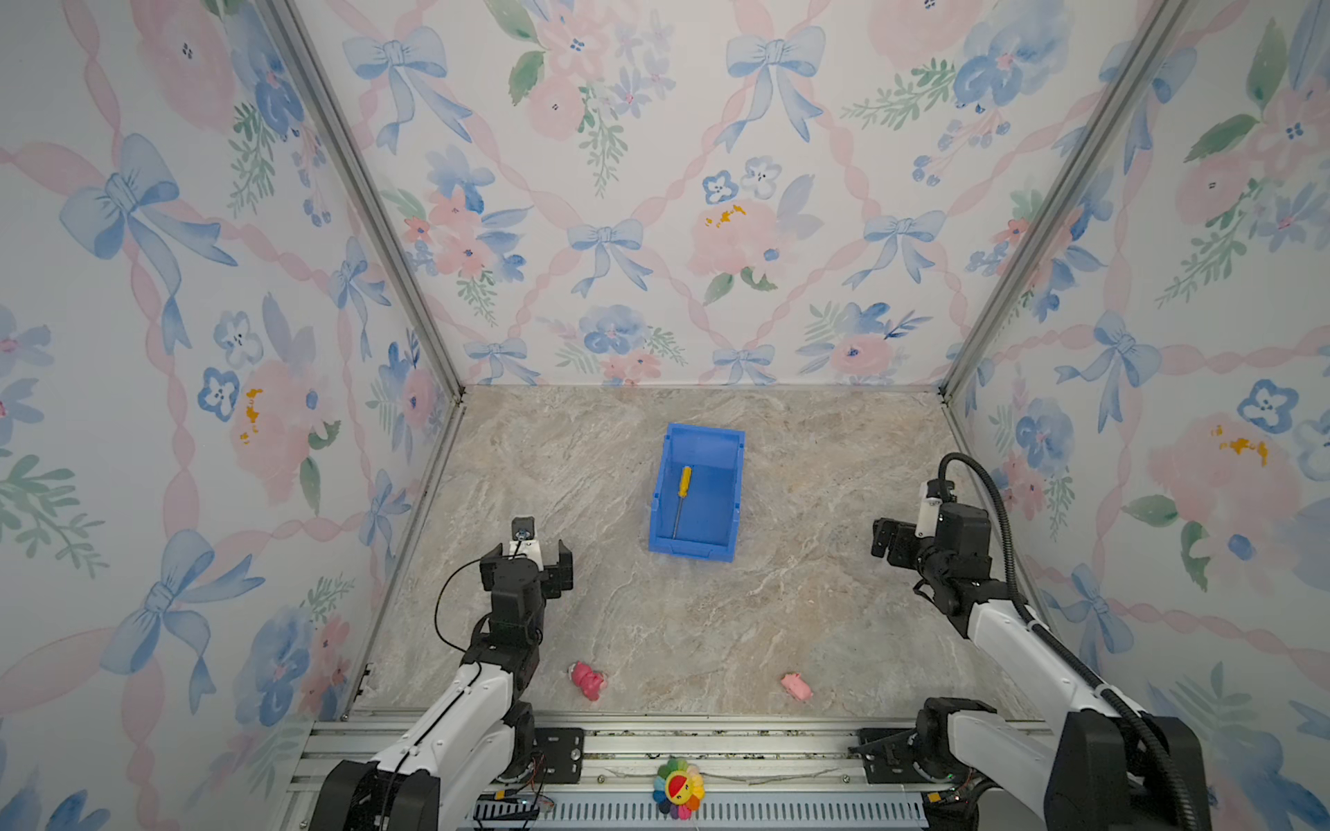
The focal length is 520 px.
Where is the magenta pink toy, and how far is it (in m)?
(591, 683), 0.791 m
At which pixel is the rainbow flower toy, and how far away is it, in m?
(676, 776), 0.730 m
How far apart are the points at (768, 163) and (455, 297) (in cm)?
66.2
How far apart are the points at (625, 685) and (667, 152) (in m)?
0.874
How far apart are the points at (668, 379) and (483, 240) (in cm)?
49.4
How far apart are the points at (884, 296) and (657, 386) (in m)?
0.530
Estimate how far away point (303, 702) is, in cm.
75.4
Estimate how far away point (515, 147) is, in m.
0.853
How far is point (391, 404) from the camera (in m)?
1.011
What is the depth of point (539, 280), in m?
1.044
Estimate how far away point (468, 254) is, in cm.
99.5
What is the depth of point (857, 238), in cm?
97.3
